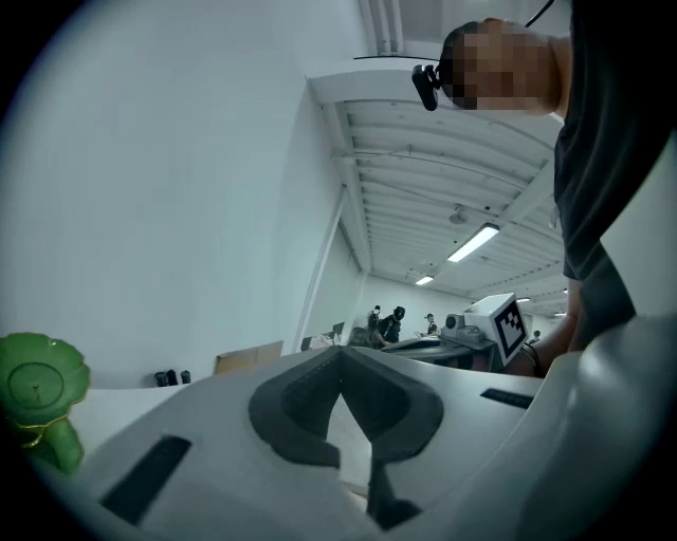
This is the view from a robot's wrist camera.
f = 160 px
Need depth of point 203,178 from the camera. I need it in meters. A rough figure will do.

0.43 meters.

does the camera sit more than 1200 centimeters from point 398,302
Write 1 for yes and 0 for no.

0

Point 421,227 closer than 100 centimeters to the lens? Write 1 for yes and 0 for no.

0

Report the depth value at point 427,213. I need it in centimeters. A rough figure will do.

203 centimeters.

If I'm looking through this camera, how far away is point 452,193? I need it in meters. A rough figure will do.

1.53 meters.

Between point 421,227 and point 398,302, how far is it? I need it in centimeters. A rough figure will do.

329 centimeters.

